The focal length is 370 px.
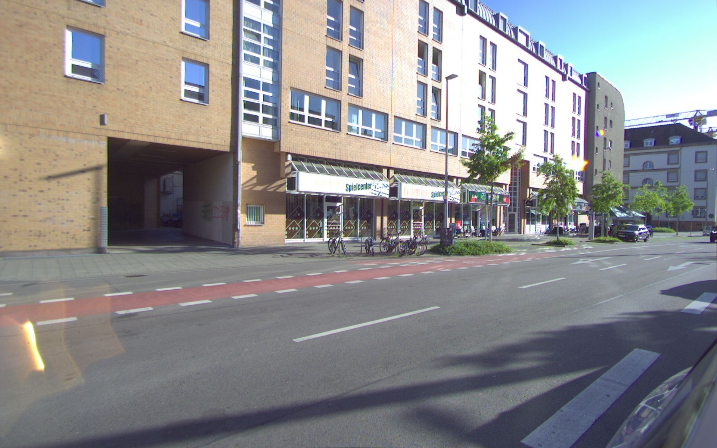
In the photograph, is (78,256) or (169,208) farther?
(169,208)

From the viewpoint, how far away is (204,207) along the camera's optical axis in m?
20.4

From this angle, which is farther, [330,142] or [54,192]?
[330,142]

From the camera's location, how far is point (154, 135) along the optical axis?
49.5 ft

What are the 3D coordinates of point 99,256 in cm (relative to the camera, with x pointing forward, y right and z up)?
(1275, -874, -123)

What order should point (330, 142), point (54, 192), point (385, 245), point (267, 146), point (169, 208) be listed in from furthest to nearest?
point (169, 208)
point (330, 142)
point (267, 146)
point (385, 245)
point (54, 192)

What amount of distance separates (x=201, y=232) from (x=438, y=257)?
1317cm

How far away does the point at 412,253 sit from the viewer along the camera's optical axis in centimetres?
1729

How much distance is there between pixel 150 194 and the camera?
30098 millimetres

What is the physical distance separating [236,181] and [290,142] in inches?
140

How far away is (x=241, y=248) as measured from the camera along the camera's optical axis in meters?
17.0

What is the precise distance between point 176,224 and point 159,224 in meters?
1.69

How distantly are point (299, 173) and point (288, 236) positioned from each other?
354 centimetres

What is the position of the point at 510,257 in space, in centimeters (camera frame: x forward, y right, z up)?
(1655, 700, -161)

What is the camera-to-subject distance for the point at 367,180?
2199cm

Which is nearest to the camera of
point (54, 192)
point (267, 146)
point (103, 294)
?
point (103, 294)

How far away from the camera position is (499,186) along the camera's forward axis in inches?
1303

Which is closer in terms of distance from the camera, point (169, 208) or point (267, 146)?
point (267, 146)

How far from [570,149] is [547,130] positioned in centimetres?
580

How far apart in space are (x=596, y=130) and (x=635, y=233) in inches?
717

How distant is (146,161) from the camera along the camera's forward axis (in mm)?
22124

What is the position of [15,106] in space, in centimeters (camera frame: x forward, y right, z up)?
(1242, -1133, 364)

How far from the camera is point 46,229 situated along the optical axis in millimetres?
12995
